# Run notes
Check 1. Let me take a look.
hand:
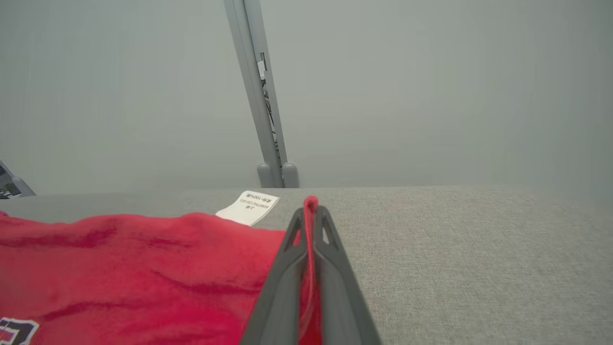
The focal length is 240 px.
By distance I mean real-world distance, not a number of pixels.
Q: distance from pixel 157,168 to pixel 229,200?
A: 0.518 m
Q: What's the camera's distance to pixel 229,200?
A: 0.322 m
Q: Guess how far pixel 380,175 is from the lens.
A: 0.614 m
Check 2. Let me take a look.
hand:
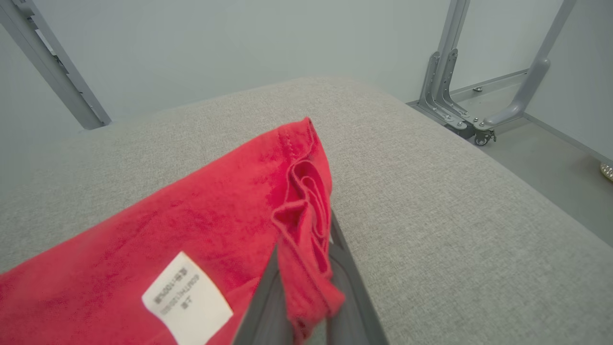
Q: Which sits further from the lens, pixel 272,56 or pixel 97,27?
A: Pixel 272,56
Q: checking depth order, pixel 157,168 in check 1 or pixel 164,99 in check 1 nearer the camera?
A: Pixel 164,99 in check 1
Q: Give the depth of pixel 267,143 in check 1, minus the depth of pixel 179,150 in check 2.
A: 0.393 m
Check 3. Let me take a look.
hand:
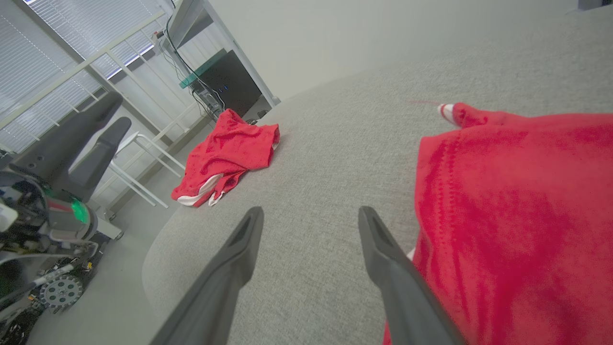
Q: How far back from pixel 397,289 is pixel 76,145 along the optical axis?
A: 0.081 m
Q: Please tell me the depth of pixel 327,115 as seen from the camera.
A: 0.323 m
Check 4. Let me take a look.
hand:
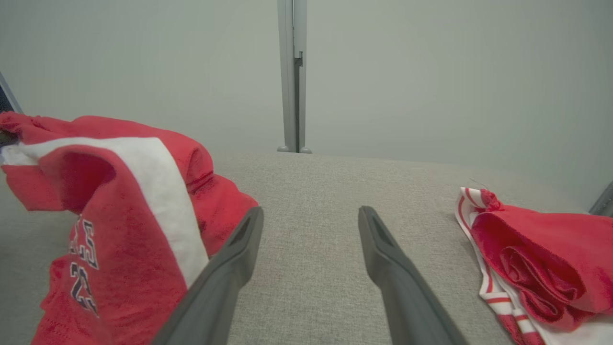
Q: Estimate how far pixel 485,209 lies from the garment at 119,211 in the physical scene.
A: 0.286 m
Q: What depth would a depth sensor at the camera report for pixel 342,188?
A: 0.305 m
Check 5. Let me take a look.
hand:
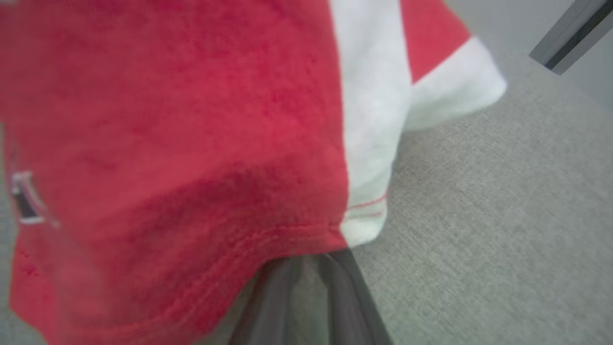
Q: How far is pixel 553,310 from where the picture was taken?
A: 0.083 m
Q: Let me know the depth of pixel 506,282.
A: 0.086 m
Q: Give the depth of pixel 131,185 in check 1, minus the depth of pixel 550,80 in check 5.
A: 0.593 m
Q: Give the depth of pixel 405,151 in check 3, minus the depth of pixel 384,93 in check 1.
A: -0.307 m
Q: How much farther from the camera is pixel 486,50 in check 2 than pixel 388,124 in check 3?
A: 0.547 m
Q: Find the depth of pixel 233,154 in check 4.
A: 0.401 m
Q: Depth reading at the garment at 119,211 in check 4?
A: 0.110 m
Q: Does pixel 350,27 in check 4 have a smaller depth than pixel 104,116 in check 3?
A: Nope
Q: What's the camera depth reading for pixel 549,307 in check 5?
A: 0.083 m
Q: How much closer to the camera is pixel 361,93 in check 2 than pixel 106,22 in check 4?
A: 0.309 m
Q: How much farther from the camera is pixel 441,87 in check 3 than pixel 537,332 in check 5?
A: 0.146 m
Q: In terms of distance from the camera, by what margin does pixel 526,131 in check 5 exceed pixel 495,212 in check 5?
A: 0.028 m
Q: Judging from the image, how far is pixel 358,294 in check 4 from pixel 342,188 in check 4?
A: 0.150 m
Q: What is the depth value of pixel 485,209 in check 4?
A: 0.227 m
